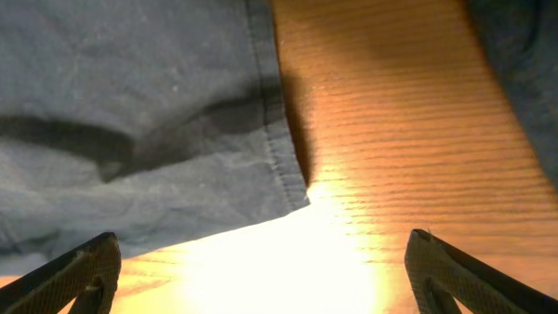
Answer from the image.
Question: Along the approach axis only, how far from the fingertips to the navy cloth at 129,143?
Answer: about 109 mm

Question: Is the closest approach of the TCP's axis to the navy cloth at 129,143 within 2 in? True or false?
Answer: false

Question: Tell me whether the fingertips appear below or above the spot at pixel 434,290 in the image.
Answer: above

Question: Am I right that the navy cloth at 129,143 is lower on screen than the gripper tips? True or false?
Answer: false

